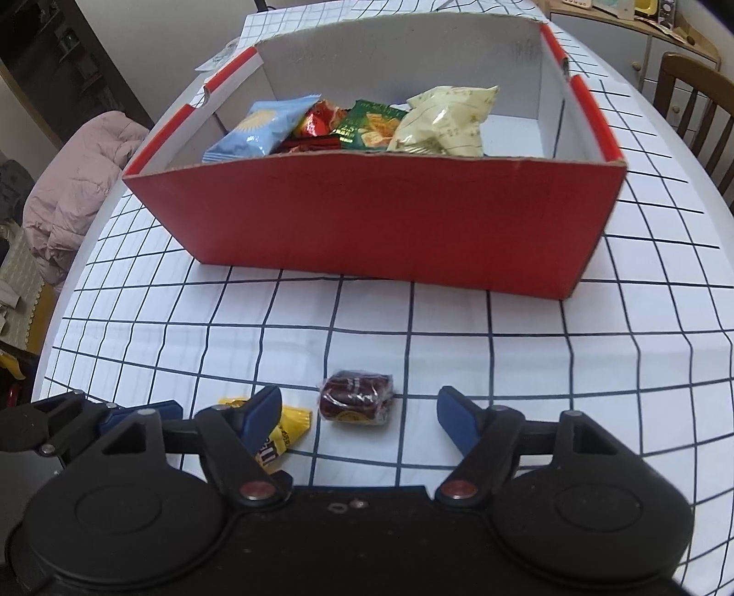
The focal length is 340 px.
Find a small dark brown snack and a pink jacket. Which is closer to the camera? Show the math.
Small dark brown snack: at (353, 396), depth ~ 15.8 cm
Pink jacket: at (97, 154), depth ~ 73.1 cm
Compare the depths: 15.8 < 73.1
Answer: small dark brown snack
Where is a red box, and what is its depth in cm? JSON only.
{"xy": [516, 220], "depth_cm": 13.5}
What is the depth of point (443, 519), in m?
0.05
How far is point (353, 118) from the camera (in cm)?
23.8
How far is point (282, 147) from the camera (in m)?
0.22
